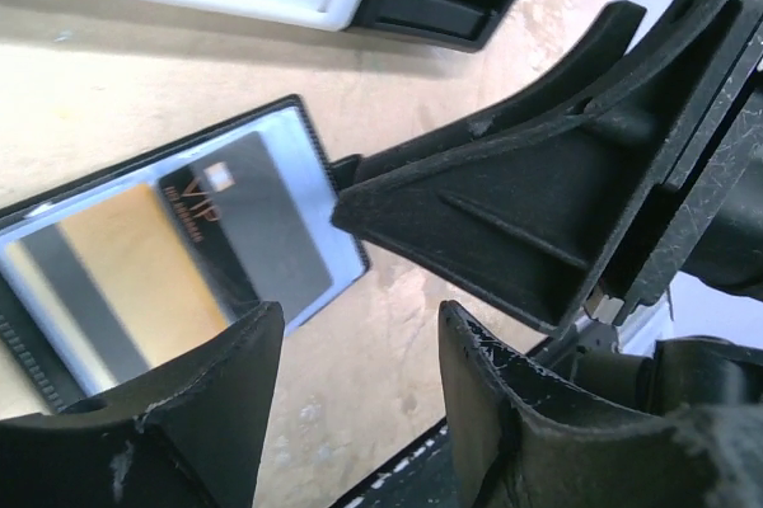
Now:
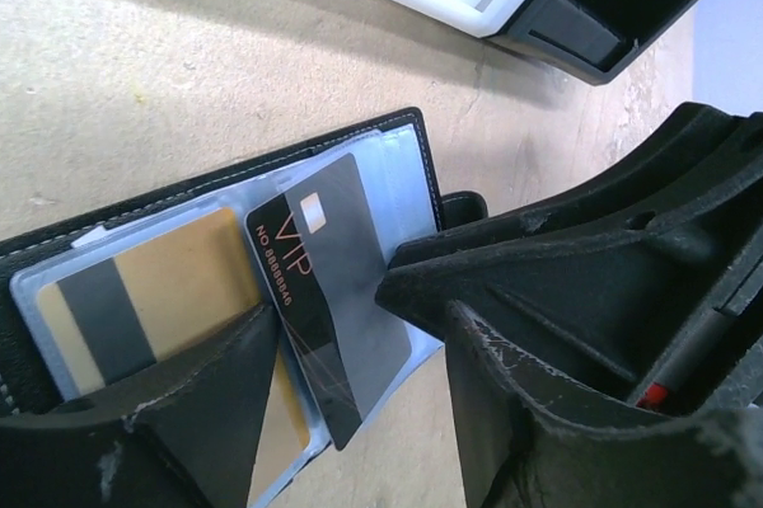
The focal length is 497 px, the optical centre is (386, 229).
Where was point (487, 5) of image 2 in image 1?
[329, 6]
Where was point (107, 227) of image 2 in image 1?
[52, 203]
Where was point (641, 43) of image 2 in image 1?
[499, 12]
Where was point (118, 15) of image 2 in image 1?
[38, 60]
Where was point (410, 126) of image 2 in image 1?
[292, 108]
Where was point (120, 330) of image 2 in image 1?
[68, 271]
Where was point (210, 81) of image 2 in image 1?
[116, 97]
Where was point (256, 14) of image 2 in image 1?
[145, 43]
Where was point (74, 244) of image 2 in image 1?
[29, 215]
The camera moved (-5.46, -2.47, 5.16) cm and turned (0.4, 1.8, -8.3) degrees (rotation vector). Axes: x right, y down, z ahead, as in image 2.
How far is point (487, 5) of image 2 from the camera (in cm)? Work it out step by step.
Same point in image 1: (329, 6)
Lens distortion: small
With the camera's turn undone = (329, 6) rotated by (-0.4, -1.8, 8.3) degrees = (346, 2)
Parallax in x = 346 - 487 = -141 px
Pixels from centre = 346 - 386 = -40 px
Depth = (focal length · move right - pixels from centre · move ahead) / parallax = (497 · (-5.46) - (-40) · 5.16) / (-141) = (-2713.62 - (-206.4)) / (-141) = -2507.22 / (-141) = 17.8 cm
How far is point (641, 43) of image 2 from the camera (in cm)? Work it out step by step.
Same point in image 1: (499, 12)
Lens distortion: small
With the camera's turn undone = (499, 12) rotated by (-0.4, -1.8, 8.3) degrees = (512, 35)
Parallax in x = 512 - 641 = -129 px
Pixels from centre = 512 - 386 = 126 px
Depth = (focal length · move right - pixels from centre · move ahead) / parallax = (497 · (-5.46) - 126 · 5.16) / (-129) = (-2713.62 - 650.16) / (-129) = -3363.78 / (-129) = 26.1 cm
